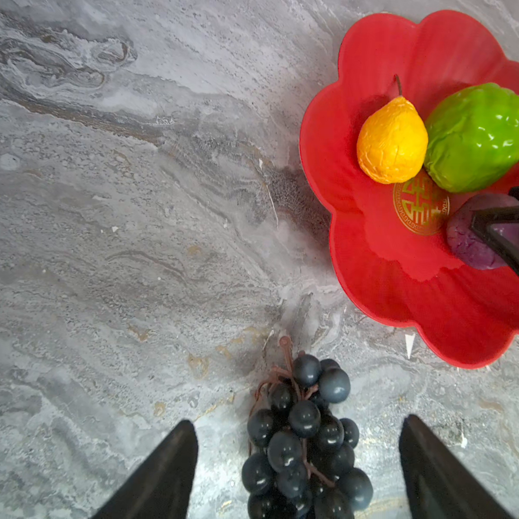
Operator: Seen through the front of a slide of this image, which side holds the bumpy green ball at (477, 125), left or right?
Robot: right
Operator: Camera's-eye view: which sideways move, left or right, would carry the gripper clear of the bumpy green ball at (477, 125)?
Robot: left
